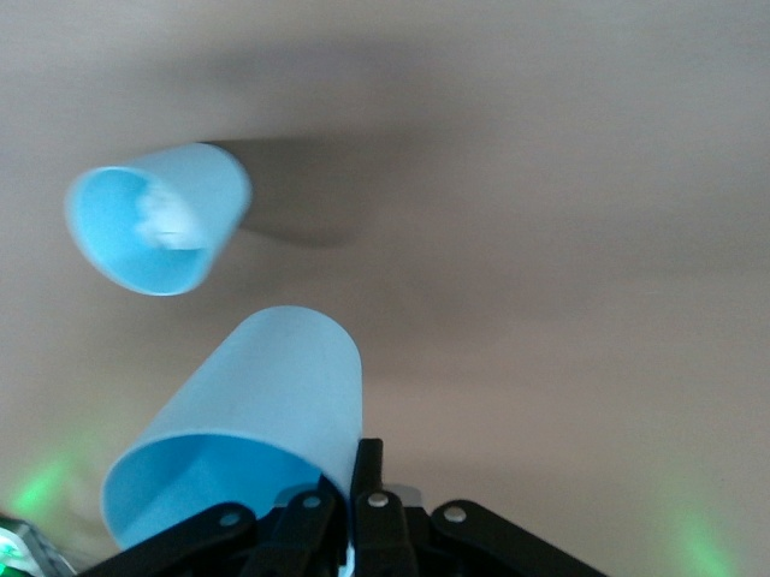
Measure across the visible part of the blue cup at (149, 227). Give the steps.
Real span ≈ 10.4 cm
Endpoints: (79, 247), (250, 200)
Span in pixels = √((250 − 79)² + (247 − 200)²) = 177 px
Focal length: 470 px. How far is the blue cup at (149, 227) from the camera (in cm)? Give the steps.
Depth = focal length × real span ÷ span in pixels = 470 × 10.4 ÷ 177 = 27.6 cm
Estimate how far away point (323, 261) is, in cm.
34.1
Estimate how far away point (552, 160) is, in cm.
27.8
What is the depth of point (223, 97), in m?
0.288
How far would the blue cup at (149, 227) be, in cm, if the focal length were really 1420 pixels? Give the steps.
Depth = focal length × real span ÷ span in pixels = 1420 × 10.4 ÷ 177 = 83.4 cm
